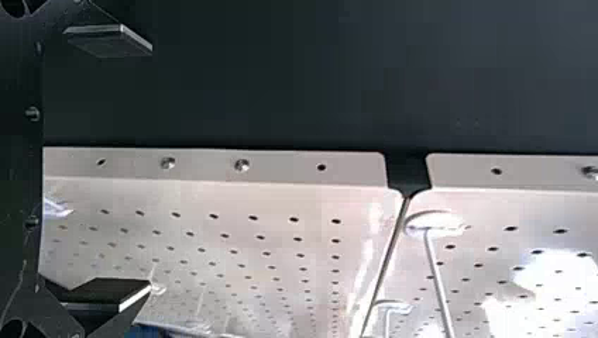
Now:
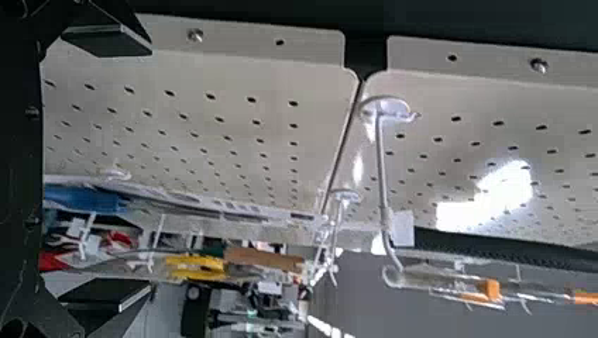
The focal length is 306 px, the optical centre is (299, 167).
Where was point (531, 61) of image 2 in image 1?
[582, 169]
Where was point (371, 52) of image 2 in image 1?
[413, 170]
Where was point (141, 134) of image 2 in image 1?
[181, 252]
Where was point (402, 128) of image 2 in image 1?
[452, 240]
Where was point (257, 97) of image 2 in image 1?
[299, 217]
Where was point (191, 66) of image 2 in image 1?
[236, 193]
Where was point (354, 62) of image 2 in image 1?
[398, 182]
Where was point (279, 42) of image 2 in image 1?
[321, 167]
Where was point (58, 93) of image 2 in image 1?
[109, 219]
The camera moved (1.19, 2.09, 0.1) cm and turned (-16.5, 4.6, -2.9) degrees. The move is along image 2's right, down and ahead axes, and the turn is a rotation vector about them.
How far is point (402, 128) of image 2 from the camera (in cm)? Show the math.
In image 1: (452, 240)
Lens distortion: small
Corrected for the turn = (452, 240) rotated by (16.5, -4.6, 2.9) degrees = (417, 156)
Shift in y = 156 - 128 = 28 px
Pixels from centre = 156 - 167 = -11 px
Depth = (focal length · move down - pixels from centre · move ahead) / shift = (306 · 2.09 - (-11) · 0.1) / 28 = (639.54 - (-1.1)) / 28 = 640.64 / 28 = 22.9 cm
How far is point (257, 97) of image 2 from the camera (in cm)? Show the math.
In image 1: (299, 217)
Lens distortion: small
Corrected for the turn = (299, 217) rotated by (16.5, -4.6, 2.9) degrees = (274, 128)
Shift in y = 128 - 97 = 31 px
Pixels from centre = 128 - 167 = -39 px
Depth = (focal length · move down - pixels from centre · move ahead) / shift = (306 · 2.09 - (-39) · 0.1) / 31 = (639.54 - (-3.9)) / 31 = 643.44 / 31 = 20.8 cm
